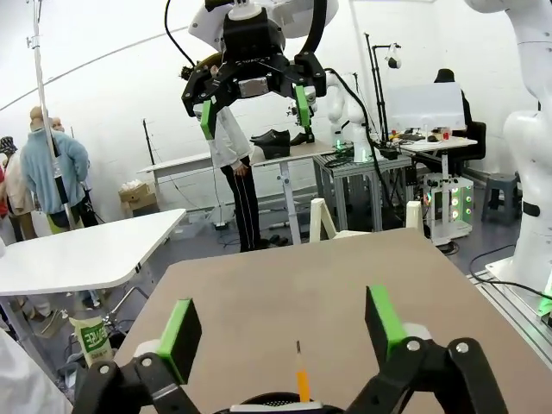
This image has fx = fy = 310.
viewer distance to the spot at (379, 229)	240 centimeters
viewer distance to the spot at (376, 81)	242 centimeters
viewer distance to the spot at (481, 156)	242 centimeters
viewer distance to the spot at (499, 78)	250 centimeters
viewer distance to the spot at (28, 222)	280 centimeters
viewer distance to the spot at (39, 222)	301 centimeters
